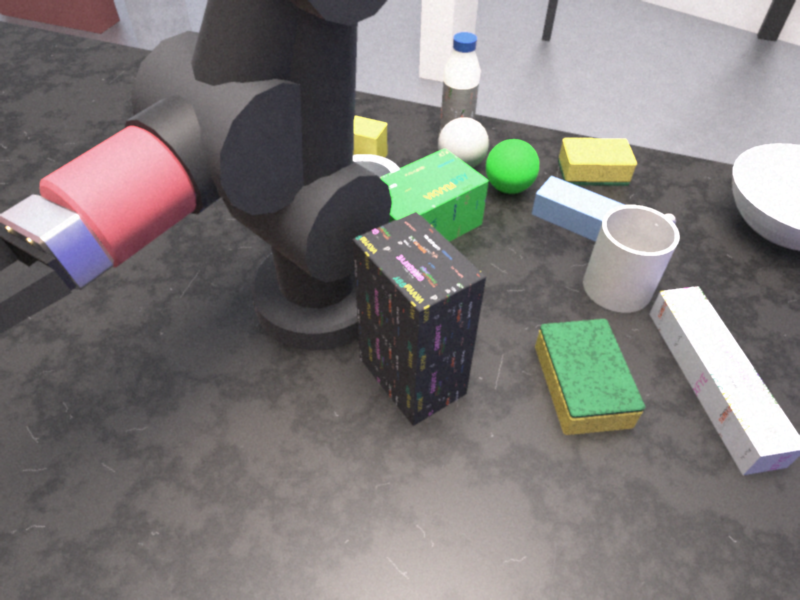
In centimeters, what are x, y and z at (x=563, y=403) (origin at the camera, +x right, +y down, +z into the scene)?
(14.9, 9.4, 56.2)

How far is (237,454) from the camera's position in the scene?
1.815 feet

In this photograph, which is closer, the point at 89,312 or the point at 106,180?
the point at 106,180

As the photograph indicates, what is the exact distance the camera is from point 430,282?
1.540 ft

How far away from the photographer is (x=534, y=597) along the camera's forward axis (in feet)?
1.563

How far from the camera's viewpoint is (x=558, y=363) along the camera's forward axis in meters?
0.580

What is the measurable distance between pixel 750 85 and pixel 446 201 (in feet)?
9.152

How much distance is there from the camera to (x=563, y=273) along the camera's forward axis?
0.708 metres

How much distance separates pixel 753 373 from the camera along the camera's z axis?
1.880 feet

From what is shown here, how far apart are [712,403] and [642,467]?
96 millimetres

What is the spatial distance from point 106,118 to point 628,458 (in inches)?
32.87

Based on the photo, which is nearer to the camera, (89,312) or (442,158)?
(89,312)

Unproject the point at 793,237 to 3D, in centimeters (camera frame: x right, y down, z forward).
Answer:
(43.7, -6.9, 68.7)

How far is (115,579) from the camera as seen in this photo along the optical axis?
18.96 inches

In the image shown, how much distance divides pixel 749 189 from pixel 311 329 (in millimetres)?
585

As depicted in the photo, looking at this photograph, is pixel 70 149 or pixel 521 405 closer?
pixel 521 405

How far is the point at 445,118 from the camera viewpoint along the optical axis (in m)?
0.854
